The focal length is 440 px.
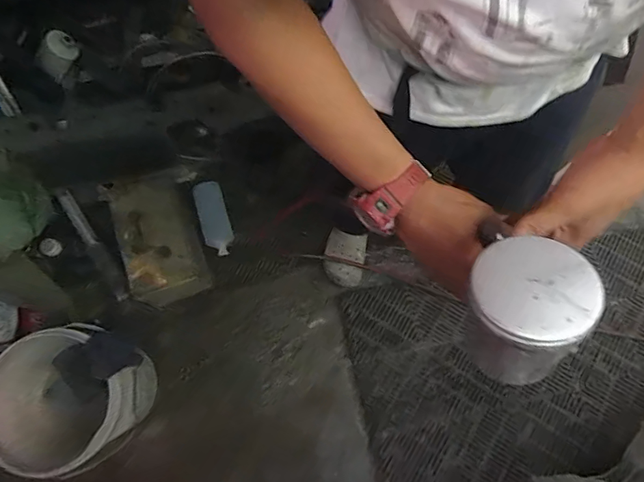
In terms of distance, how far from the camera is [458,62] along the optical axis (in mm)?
403

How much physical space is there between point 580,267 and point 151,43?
1.184 meters

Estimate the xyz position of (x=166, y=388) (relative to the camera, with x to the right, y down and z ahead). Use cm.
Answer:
(-40.6, 38.4, 113.6)

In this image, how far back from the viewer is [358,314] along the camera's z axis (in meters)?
1.237

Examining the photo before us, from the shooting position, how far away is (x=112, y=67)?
44.21 inches

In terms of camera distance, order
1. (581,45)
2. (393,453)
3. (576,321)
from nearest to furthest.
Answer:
(576,321), (581,45), (393,453)

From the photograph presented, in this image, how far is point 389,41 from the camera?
438mm

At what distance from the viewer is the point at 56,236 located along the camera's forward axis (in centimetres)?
100.7

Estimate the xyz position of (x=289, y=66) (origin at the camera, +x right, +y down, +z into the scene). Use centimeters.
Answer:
(-2.7, -14.8, 36.9)

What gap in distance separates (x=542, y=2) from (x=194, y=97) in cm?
104.4

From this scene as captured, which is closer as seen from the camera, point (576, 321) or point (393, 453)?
point (576, 321)

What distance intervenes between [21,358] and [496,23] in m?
1.060

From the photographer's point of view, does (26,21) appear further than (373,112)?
Yes

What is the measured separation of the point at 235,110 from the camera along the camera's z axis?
1.256 m

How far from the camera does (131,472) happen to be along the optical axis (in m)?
1.033

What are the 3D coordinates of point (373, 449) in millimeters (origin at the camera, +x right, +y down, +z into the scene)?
(132, 540, 1125)

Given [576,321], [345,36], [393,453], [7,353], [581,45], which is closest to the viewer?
[576,321]

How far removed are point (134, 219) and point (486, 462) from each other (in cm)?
108.4

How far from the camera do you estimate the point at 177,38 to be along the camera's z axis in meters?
1.177

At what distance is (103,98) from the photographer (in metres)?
1.098

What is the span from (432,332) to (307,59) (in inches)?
39.48

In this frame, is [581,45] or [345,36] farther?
[345,36]

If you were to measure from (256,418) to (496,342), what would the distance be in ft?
2.269
